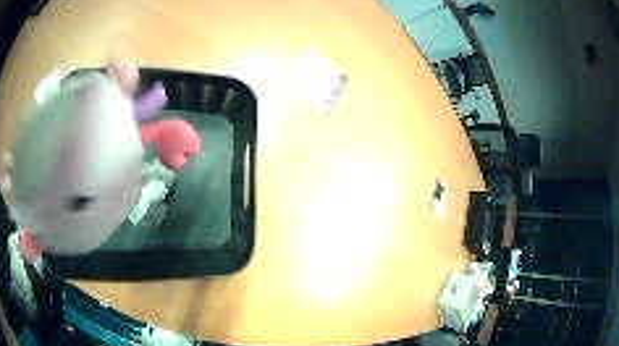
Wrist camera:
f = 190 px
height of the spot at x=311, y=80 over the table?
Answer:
Its height is 0.000 meters.
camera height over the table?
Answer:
It's 0.418 meters up.
